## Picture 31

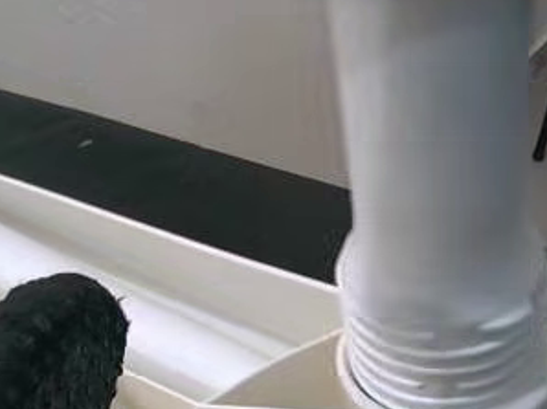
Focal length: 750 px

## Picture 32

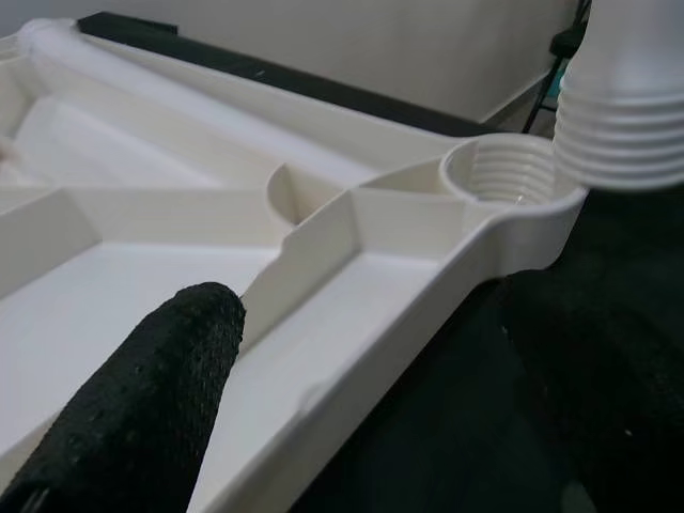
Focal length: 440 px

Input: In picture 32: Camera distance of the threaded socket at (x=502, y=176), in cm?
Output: 19.8
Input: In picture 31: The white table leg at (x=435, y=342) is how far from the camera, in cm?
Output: 17.5
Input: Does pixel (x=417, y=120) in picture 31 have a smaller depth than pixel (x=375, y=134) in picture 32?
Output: yes
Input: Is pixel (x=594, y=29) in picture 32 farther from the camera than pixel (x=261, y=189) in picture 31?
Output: no
